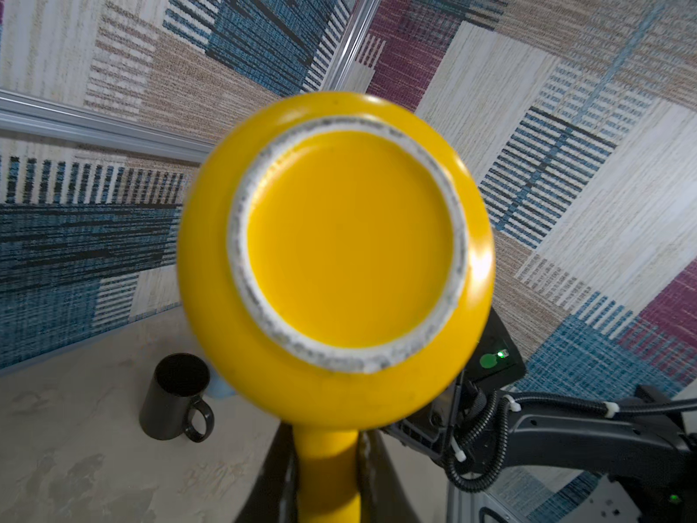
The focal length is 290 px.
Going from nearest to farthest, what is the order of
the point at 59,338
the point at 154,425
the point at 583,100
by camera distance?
the point at 154,425 < the point at 59,338 < the point at 583,100

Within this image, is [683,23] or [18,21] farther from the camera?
[683,23]

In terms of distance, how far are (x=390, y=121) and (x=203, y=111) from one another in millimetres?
548

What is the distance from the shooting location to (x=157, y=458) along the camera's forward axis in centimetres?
43.2

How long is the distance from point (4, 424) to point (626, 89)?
1074 mm

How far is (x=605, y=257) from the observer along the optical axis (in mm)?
592

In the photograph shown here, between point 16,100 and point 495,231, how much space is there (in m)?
0.776

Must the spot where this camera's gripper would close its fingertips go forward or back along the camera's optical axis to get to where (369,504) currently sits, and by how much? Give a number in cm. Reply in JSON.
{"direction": "back", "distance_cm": 2.7}

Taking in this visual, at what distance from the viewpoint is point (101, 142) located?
1.200 ft

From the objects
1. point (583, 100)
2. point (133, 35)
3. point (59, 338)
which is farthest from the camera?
point (583, 100)

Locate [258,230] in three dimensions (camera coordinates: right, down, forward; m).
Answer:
(-0.018, -0.006, 0.056)

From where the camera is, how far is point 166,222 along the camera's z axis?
561mm

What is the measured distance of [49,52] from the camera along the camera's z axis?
294 mm

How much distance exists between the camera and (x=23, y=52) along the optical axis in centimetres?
27.8

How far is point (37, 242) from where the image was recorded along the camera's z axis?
38.6 centimetres

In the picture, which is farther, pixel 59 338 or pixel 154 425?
pixel 59 338

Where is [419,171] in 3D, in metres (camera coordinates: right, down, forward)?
(0.014, -0.017, 0.060)

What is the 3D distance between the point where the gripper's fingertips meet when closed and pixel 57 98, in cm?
46.4

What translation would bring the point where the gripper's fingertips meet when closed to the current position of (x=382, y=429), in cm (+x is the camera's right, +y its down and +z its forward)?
(3.1, 7.8, 14.4)

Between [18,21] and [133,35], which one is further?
[133,35]

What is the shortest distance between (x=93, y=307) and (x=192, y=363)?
0.720ft

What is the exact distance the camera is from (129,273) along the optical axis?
1.790ft

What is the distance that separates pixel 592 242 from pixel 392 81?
1.742ft

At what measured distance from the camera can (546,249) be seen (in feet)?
2.063

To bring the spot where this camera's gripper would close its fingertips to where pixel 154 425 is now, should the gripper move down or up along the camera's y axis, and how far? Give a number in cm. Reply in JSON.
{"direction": "down", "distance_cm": 18.3}

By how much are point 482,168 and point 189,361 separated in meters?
0.676

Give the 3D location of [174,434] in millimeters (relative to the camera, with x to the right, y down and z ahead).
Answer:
(-273, 253, 453)
